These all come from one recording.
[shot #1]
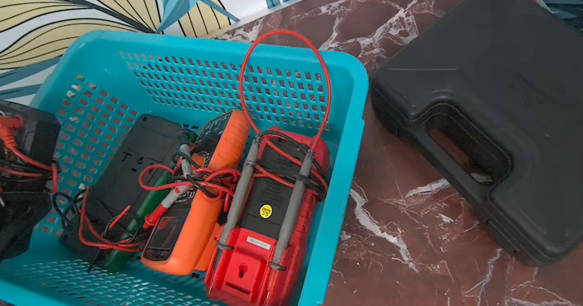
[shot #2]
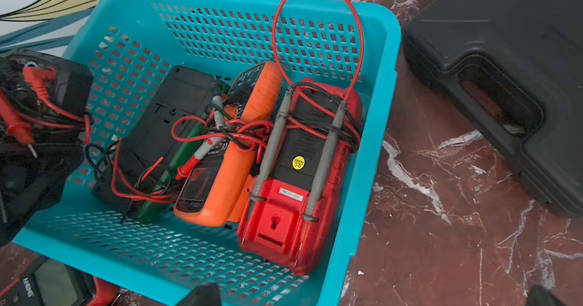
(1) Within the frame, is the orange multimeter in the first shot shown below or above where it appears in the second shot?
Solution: below
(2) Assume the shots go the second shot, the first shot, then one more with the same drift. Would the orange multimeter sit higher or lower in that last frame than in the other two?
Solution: lower
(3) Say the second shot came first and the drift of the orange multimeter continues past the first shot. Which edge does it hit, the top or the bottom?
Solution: the bottom
